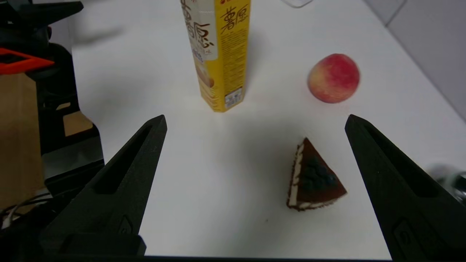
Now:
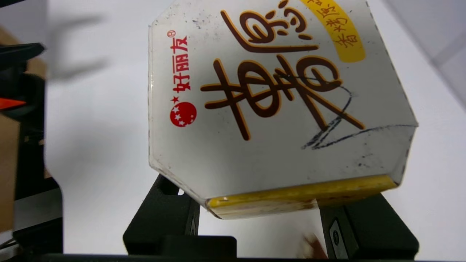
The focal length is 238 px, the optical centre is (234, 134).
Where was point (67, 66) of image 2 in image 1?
[87, 34]
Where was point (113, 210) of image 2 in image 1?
hidden
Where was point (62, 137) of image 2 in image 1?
[91, 89]
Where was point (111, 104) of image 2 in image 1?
[130, 63]
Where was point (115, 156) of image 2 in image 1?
[139, 102]
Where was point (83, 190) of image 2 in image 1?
[115, 128]
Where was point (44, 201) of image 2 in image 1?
[70, 153]
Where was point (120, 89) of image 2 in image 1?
[136, 51]
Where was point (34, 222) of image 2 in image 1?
[64, 170]
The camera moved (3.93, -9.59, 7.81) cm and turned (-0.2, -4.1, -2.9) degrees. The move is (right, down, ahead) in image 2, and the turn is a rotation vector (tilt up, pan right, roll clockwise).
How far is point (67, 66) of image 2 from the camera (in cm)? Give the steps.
In image 1: (87, 34)
Lens distortion: small
With the camera's turn undone = (87, 34) rotated by (0.2, 4.1, 2.9) degrees = (114, 30)
Shift in x = 114 - 67 = 47 px
Pixels from centre = 114 - 234 = -120 px
Depth = (focal length * move right - pixels from centre * move ahead) / shift = (238 * 3.93 - (-120) * 7.81) / 47 = (935.34 - (-937.2)) / 47 = 1872.54 / 47 = 39.8 cm
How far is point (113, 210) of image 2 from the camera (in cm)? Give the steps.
In image 1: hidden, so can't triangulate
Estimated depth ≈ 30.9 cm
